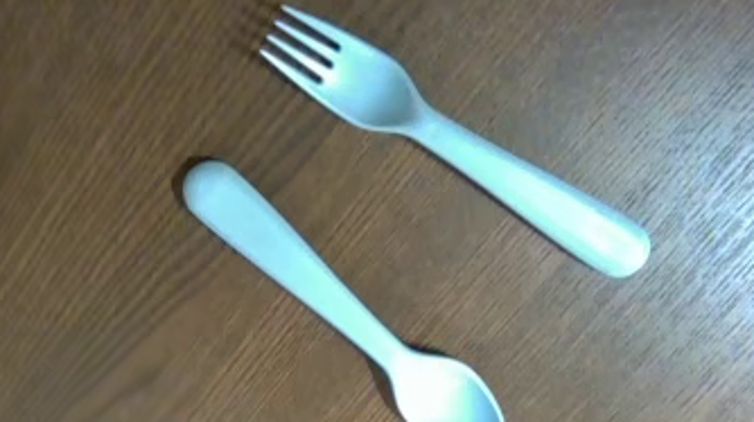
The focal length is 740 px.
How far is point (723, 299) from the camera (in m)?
0.29
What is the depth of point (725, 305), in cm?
28.8
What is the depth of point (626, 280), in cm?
28.4
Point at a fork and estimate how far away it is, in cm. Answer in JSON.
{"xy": [355, 80], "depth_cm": 25.1}
